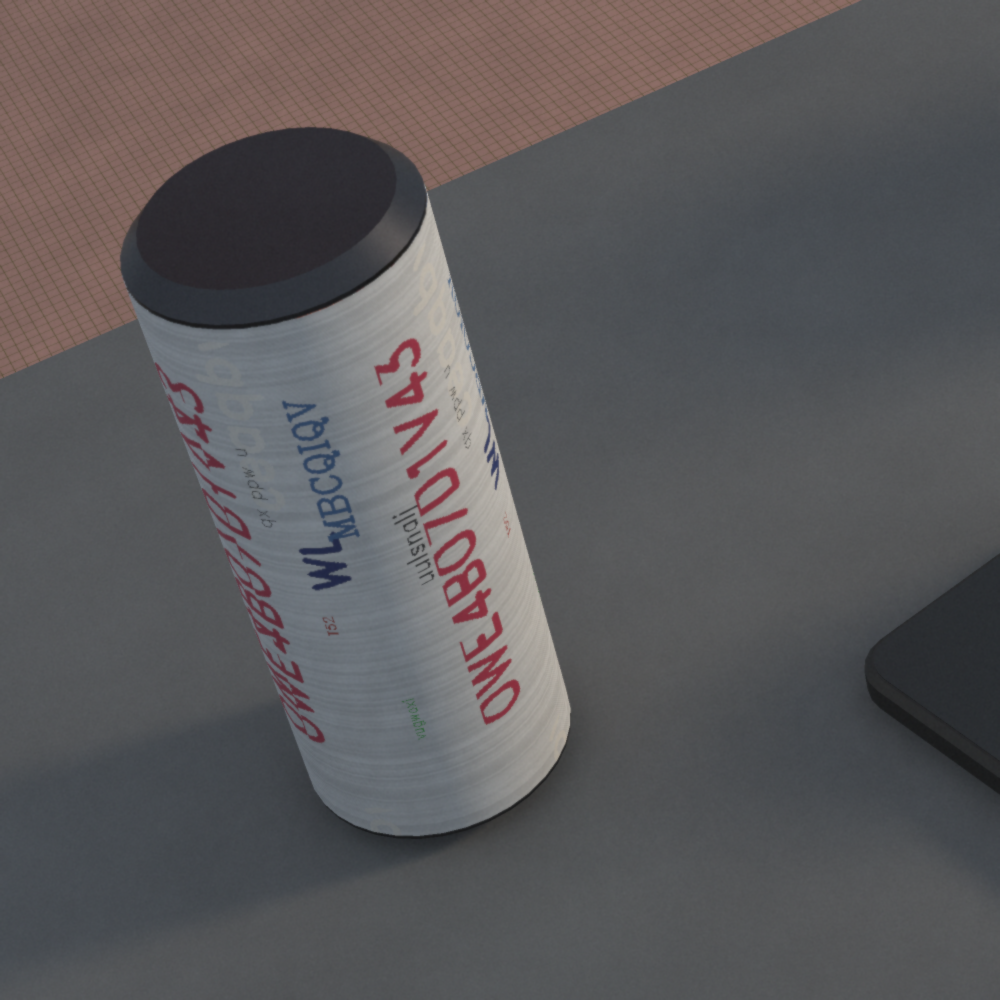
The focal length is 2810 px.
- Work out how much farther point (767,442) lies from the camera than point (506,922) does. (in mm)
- 85 mm behind.
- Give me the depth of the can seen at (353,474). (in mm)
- Its depth is about 474 mm.
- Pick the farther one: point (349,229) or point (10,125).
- Point (10,125), I'd say.
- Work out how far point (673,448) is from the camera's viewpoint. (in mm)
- Roughly 609 mm from the viewpoint.
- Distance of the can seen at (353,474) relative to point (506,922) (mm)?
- About 97 mm, straight-line.
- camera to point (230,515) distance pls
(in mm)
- It's roughly 489 mm from the lens.
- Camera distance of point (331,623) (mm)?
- About 497 mm from the camera.
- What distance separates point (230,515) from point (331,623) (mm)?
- Straight line: 27 mm.
